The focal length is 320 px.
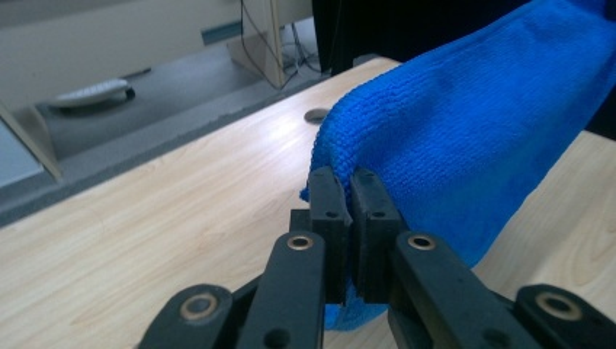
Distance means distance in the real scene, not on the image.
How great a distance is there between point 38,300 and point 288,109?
0.399m

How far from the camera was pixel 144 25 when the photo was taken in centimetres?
124.6

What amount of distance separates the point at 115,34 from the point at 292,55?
1.072 meters

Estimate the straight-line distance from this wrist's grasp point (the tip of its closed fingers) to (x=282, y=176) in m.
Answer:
0.306

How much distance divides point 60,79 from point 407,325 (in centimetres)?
151.1

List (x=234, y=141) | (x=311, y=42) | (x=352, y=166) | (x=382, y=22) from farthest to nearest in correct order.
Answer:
(x=311, y=42) > (x=382, y=22) > (x=234, y=141) > (x=352, y=166)

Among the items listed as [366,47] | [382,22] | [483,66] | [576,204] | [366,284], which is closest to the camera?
[366,284]

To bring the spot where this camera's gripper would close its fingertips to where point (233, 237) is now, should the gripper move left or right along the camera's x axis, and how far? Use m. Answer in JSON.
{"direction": "left", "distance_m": 0.093}

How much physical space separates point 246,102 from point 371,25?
732mm

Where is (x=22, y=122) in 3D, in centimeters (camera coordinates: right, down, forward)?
(-110.3, -20.0, 120.8)

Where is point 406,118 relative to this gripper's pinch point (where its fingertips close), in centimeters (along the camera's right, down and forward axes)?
(3.1, -3.1, 1.9)

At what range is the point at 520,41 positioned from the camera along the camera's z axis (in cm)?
18.2

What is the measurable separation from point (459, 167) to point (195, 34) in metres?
1.498

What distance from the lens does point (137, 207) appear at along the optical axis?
1.276ft

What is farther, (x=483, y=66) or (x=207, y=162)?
(x=207, y=162)

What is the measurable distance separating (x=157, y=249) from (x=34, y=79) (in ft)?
3.970

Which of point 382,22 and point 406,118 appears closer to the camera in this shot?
point 406,118

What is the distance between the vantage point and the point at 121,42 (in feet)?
4.042

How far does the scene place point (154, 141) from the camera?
144.4 centimetres

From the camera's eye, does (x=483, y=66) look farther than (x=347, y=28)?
No

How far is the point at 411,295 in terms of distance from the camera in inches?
2.50

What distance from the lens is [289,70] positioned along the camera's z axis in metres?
1.922

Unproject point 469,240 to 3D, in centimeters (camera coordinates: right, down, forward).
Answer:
(10.2, 4.2, 19.8)

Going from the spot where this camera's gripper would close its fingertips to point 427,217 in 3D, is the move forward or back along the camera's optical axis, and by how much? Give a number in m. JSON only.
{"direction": "forward", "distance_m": 0.040}

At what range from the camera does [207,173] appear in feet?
1.401

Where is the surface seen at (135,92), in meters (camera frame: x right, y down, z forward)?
(-0.987, -0.471, 1.793)

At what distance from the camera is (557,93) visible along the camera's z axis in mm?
180
